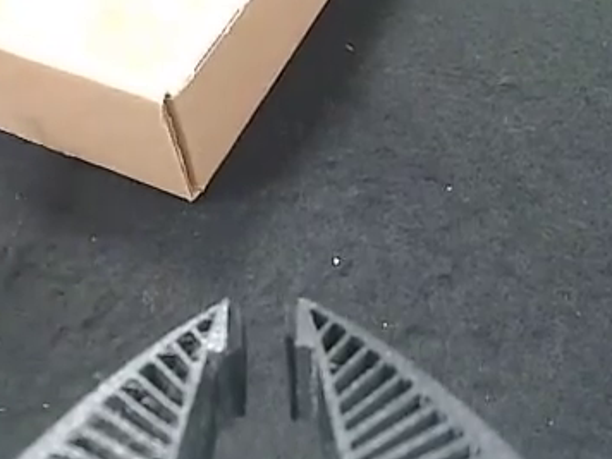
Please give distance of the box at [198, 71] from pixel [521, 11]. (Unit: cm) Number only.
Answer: 13.5
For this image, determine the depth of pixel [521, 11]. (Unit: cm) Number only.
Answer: 29.5
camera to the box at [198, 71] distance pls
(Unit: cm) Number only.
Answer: 23.4
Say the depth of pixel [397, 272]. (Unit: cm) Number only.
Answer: 23.9
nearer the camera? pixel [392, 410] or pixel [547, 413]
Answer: pixel [392, 410]
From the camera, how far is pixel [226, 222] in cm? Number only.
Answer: 25.3
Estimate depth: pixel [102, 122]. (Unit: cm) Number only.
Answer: 24.6
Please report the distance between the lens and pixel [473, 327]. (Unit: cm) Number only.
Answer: 22.7
